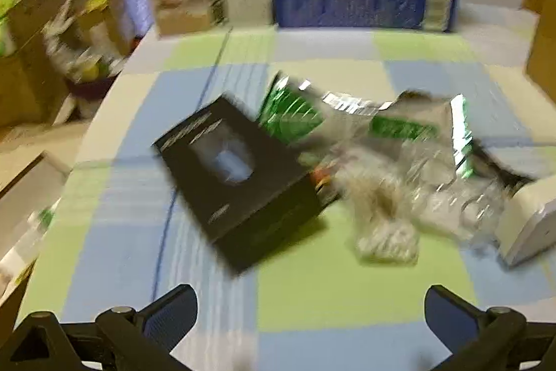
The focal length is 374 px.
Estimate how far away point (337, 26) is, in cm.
51.7
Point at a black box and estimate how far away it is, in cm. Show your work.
Pixel: (236, 182)
Edges: (190, 212), (287, 145)
Apparent span = sqrt((287 - 190)**2 + (212 - 145)**2) = 118 px
Real span ~ 7.8 cm
Distance from the camera = focal length * real span / apparent span = 374 * 7.8 / 118 = 24.7 cm
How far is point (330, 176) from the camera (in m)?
0.28
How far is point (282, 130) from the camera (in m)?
0.32
